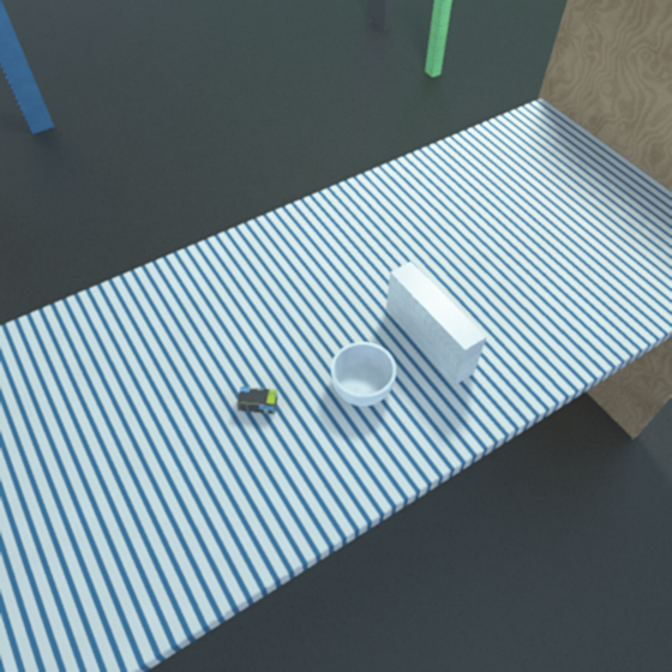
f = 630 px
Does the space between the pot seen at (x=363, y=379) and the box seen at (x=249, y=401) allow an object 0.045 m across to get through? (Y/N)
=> Y
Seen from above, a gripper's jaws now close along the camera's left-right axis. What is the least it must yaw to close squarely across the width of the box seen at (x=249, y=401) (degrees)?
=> 84°
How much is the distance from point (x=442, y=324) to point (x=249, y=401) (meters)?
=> 0.328 m
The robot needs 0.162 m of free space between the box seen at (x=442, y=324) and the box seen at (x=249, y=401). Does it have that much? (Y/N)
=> Y
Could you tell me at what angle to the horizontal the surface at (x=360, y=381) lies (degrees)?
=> 0°
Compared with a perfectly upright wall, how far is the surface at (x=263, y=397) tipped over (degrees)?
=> 90°
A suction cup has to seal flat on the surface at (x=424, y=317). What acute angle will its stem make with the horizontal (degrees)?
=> 1°
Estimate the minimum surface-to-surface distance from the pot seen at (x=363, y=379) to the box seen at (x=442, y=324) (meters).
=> 0.073 m
